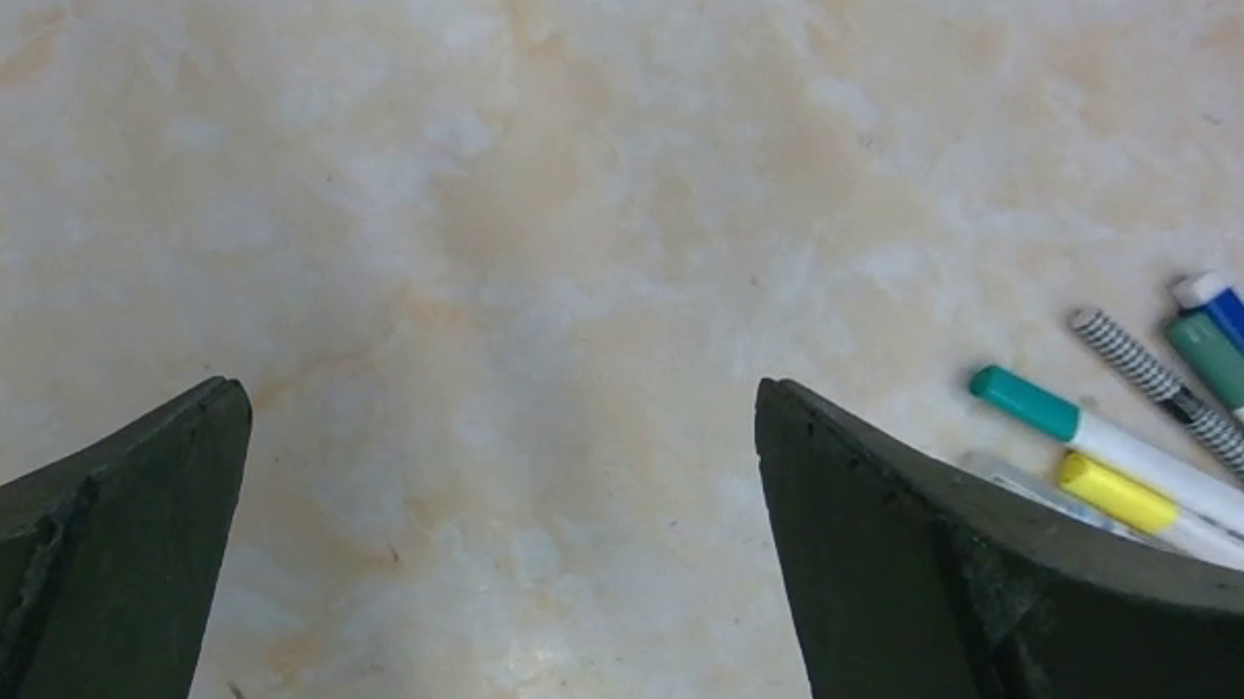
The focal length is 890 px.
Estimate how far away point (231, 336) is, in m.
0.262
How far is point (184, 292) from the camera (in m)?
0.263
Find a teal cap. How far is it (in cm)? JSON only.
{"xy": [1000, 387], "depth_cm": 26.9}
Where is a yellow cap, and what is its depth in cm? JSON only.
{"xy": [1090, 482], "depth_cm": 26.7}
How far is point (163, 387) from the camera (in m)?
0.257
